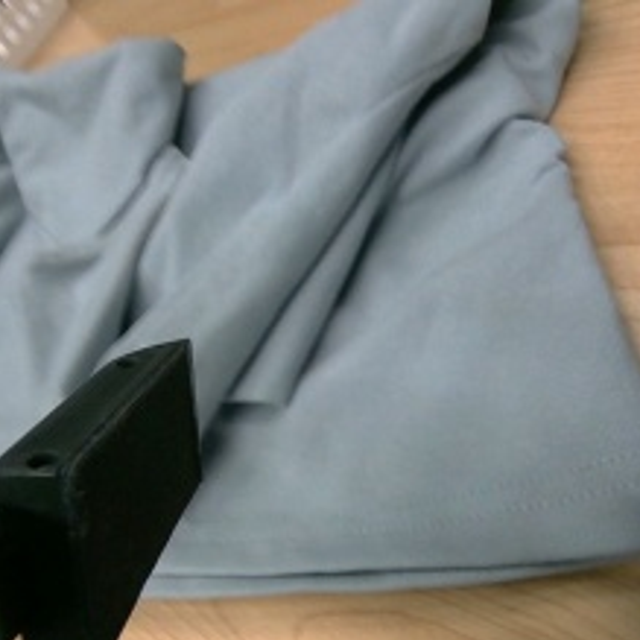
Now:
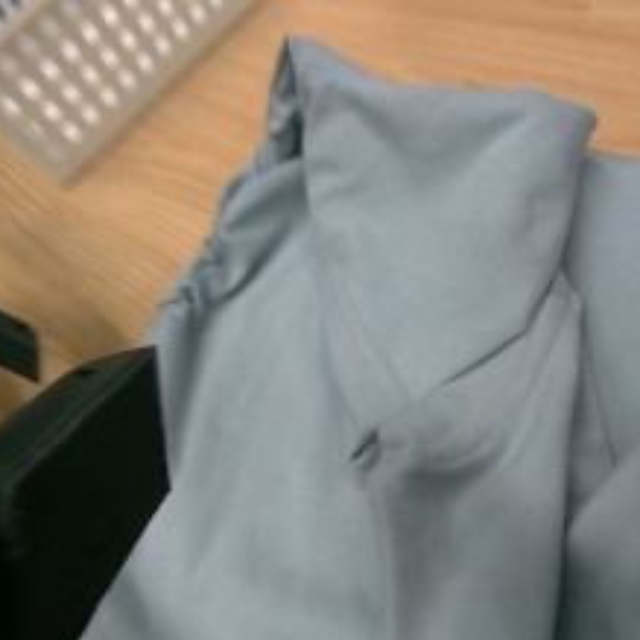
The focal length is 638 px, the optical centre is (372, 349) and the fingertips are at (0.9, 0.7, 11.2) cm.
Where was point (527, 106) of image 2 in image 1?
[122, 47]
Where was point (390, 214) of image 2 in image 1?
[67, 162]
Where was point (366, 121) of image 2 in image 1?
[35, 104]
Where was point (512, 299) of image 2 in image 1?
[129, 170]
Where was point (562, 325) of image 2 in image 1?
[168, 174]
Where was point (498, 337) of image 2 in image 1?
[123, 197]
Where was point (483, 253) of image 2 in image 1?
[112, 151]
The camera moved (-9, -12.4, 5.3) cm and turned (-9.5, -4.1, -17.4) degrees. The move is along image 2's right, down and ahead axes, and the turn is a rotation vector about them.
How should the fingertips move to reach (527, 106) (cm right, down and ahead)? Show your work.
Same point in image 1: (122, 47)
Lens distortion: small
Without the rotation = (122, 47) rotated by (9.5, 4.1, 17.4) degrees = (275, -148)
Shift in y = -148 - 106 = -254 px
Pixels from centre = -148 - 349 = -497 px
Depth = (focal length × move down - pixels from centre × move ahead) / shift = (638 × (-12.4) - (-497) × 5.3) / (-254) = (-7911.2 - (-2634.1)) / (-254) = -5277.1 / (-254) = 20.8 cm
Right of the camera = (x - centre x) × depth / focal length = (527 - 372) × 20.8 / 638 = 5.1 cm
Down from the camera = (y - centre y) × depth / focal length = (106 - 349) × 20.8 / 638 = -7.9 cm
From the fingertips = (right, down, depth) - fingertips = (5.1, -7.9, 20.8) - (0.9, 0.7, 11.2) = (4.2, -8.6, 9.6) cm
Between the fingers? no
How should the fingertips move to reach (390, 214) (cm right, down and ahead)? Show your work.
Same point in image 1: (67, 162)
Lens distortion: small
Without the rotation = (67, 162) rotated by (9.5, 4.1, 17.4) degrees = (189, -33)
Shift in y = -33 - 214 = -247 px
Pixels from centre = -33 - 349 = -382 px
Depth = (focal length × move down - pixels from centre × move ahead) / shift = (638 × (-12.4) - (-382) × 5.3) / (-247) = (-7911.2 - (-2024.6)) / (-247) = -5886.6 / (-247) = 23.8 cm
Right of the camera = (x - centre x) × depth / focal length = (390 - 372) × 23.8 / 638 = 0.7 cm
Down from the camera = (y - centre y) × depth / focal length = (214 - 349) × 23.8 / 638 = -5.0 cm
From the fingertips = (right, down, depth) - fingertips = (0.7, -5.0, 23.8) - (0.9, 0.7, 11.2) = (-0.2, -5.7, 12.6) cm
Between the fingers? no
